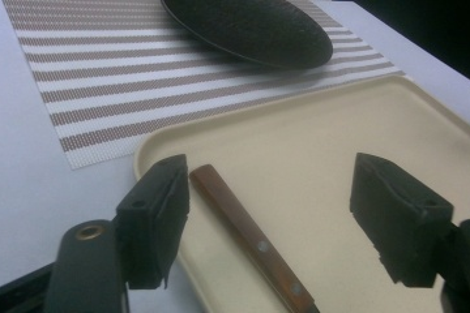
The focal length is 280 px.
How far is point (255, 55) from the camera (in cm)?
30.1
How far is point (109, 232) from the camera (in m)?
0.07
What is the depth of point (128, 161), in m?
0.18
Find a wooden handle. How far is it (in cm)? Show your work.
Location: (253, 240)
Edge pixels: (245, 249), (265, 234)
Size in pixels = √((265 - 245)² + (249 - 234)²) = 25 px
True size ≈ 1.5 cm
Distance = focal length × true size / size in pixels = 280 × 1.5 / 25 = 16.8 cm
